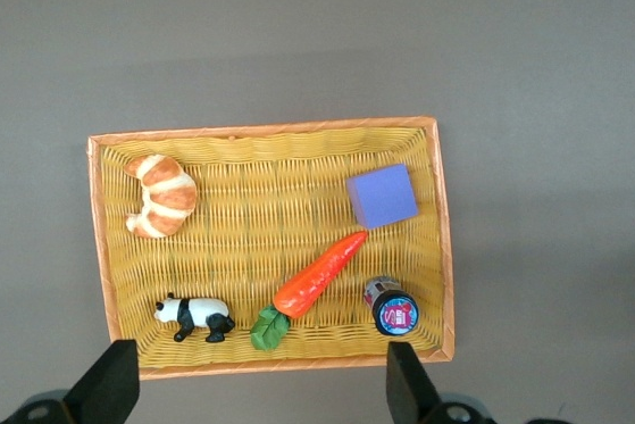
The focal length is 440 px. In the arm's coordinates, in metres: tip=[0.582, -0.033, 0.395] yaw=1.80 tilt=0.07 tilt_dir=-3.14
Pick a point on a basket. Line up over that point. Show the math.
Basket: pixel (275, 206)
Spot straight below the gripper: (278, 245)
Offset right in the image ≈ -0.002 m
Offset up in the image ≈ 0.050 m
Image right, in the arm's axes = (cos(yaw), sin(yaw)) = (cos(1.80), sin(1.80)) = (-0.227, 0.974)
Image up, in the arm's axes = (-sin(yaw), cos(yaw)) = (-0.974, -0.227)
Move = offset right × image right + offset up × image up = -0.002 × (-0.227, 0.974) + 0.050 × (-0.974, -0.227) = (-0.048, -0.013) m
New position = tip + move = (0.582, -0.033) + (-0.048, -0.013) = (0.534, -0.046) m
Distance to move = √((-0.048)² + (-0.013)²) = 0.050 m
Lined up before moving (within 0.02 m)? 0.050 ≥ 0.02, so no
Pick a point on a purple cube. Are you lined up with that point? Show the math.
Purple cube: pixel (381, 192)
Spot straight below the gripper: (278, 245)
Offset right in the image ≈ 0.119 m
Offset up in the image ≈ 0.064 m
Image right, in the arm's axes = (cos(yaw), sin(yaw)) = (cos(1.80), sin(1.80)) = (-0.227, 0.974)
Image up, in the arm's axes = (-sin(yaw), cos(yaw)) = (-0.974, -0.227)
Move = offset right × image right + offset up × image up = 0.119 × (-0.227, 0.974) + 0.064 × (-0.974, -0.227) = (-0.089, 0.101) m
New position = tip + move = (0.582, -0.033) + (-0.089, 0.101) = (0.493, 0.068) m
Distance to move = √((-0.089)² + 0.101²) = 0.135 m
Lined up (within 0.02 m)? 0.135 ≥ 0.02, so no
